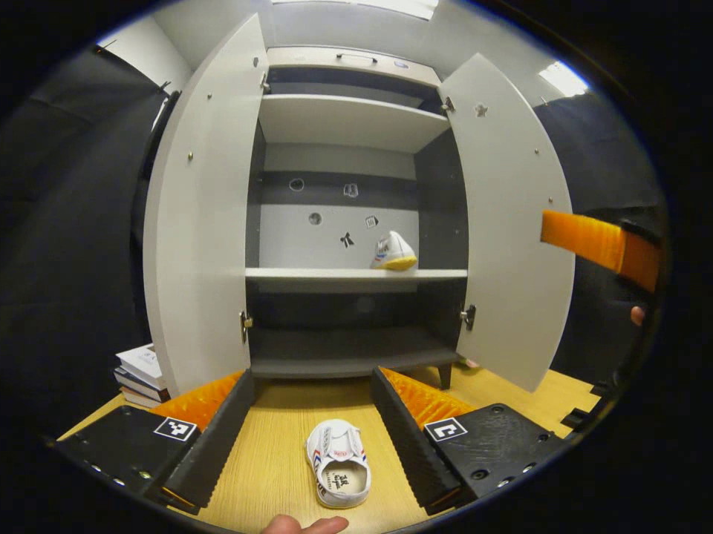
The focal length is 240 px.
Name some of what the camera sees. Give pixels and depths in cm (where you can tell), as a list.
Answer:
- floor (279, 457)
- shelf (356, 275): 41.1 cm

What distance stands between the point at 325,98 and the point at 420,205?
45.5 cm

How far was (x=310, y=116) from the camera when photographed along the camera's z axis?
0.49 m

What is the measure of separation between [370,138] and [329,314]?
61.1 cm

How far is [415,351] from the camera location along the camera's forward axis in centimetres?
48.9

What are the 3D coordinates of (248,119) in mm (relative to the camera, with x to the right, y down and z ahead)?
(-185, -315, 326)

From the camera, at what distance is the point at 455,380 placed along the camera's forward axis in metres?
0.52

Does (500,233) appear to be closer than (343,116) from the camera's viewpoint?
Yes

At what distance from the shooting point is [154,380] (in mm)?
300

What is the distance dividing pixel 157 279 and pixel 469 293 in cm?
51.7

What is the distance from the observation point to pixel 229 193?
0.29 metres

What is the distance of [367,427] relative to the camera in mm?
361

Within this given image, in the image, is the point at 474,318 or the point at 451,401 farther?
the point at 474,318

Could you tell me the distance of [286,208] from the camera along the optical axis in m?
0.65

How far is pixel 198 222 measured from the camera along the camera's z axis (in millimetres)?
204

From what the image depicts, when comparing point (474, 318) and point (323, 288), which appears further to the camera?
point (323, 288)

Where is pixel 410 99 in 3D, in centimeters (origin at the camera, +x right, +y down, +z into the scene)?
(20.4, -61.1, 57.1)

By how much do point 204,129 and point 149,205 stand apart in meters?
0.13
